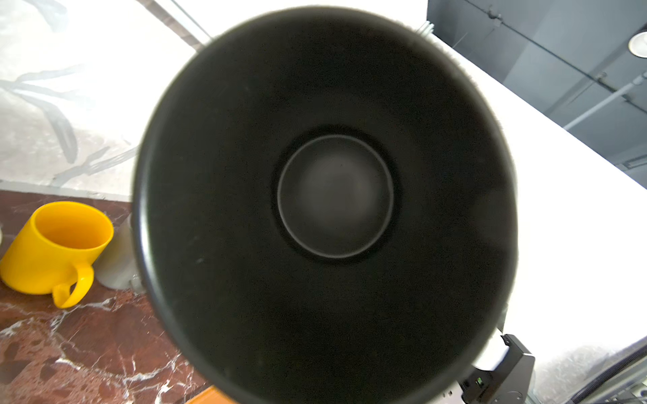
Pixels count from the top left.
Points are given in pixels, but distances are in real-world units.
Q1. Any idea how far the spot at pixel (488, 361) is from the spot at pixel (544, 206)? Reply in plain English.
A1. They're about 59.4 cm apart.

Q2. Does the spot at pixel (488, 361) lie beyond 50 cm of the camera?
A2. No.

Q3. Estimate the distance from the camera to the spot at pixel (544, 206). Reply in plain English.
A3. Its depth is about 66.6 cm.

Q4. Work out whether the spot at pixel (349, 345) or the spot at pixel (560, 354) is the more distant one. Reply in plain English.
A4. It would be the spot at pixel (560, 354).

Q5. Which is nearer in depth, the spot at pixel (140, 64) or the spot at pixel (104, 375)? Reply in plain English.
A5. The spot at pixel (104, 375), by the look of it.

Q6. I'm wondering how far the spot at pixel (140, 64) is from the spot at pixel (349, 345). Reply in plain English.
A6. Around 53.2 cm, point to point.

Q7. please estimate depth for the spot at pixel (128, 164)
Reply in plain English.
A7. That's 50.5 cm.

